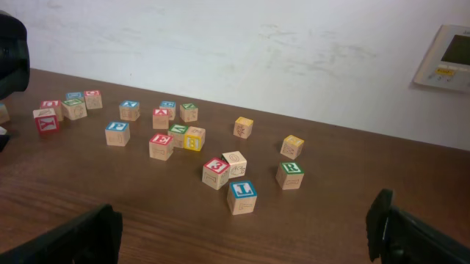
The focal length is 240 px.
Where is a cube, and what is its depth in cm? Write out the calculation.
Location: (242, 195)
Opposite edges: (240, 182), (243, 212)
Apparent size = √((243 - 240)² + (212 - 182)²) = 30 px
True size ≈ 4.0 cm
Depth = focal length · true size / apparent size = 240 · 4.0 / 30 = 32.0 cm
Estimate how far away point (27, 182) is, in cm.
31.3
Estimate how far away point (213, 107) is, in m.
0.607
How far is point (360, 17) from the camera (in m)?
0.488
